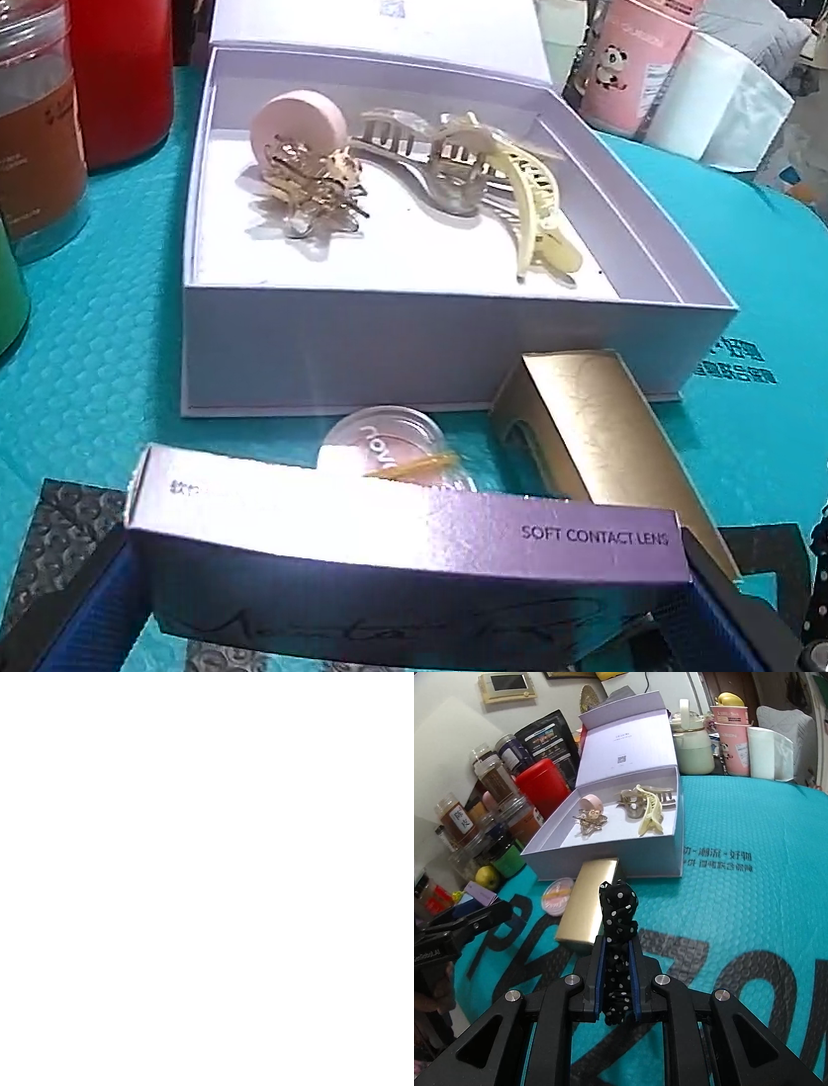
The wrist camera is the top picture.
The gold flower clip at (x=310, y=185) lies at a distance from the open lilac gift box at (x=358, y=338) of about 5 inches.
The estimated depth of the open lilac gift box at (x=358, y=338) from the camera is 8 inches.
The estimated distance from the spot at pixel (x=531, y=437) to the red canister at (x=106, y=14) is 11 inches.
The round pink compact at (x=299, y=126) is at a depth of 12 inches.
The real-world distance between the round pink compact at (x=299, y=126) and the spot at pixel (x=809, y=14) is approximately 82 inches.
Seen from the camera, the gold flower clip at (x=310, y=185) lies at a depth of 11 inches.
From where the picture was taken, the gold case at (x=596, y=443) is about 7 inches away.
